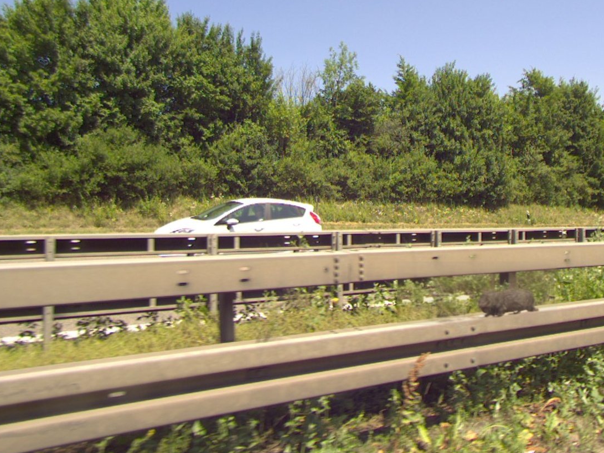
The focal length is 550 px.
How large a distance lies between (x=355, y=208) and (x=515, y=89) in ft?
122

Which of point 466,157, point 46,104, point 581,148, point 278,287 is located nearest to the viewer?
point 278,287

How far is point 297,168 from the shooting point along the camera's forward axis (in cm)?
2886

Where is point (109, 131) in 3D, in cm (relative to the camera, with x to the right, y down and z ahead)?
(-870, -416, 2489)

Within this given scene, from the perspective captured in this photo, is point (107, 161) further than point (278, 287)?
Yes

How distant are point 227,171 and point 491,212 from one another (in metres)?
17.6

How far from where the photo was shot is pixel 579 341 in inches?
154

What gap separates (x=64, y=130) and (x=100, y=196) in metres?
3.18

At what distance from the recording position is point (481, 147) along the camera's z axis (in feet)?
118

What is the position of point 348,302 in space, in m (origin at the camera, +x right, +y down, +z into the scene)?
(0.44, 0.69, 5.18)

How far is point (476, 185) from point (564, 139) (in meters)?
9.90

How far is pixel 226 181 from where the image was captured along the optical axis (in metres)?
27.8

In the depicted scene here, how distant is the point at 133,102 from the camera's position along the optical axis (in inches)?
1039

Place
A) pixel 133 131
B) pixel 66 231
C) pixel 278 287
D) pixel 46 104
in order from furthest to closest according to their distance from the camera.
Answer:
pixel 133 131, pixel 46 104, pixel 66 231, pixel 278 287

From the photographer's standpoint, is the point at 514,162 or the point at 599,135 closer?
the point at 514,162

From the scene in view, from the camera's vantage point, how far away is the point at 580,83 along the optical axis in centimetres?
4155

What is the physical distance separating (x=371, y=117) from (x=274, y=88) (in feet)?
25.5

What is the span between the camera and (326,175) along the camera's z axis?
3064cm

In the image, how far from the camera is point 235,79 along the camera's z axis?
29.2 meters

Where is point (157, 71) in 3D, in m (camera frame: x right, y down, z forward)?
(-7.00, -7.27, 26.50)

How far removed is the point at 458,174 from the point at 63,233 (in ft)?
106

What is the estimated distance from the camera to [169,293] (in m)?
2.76

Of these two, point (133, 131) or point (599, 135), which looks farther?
point (599, 135)
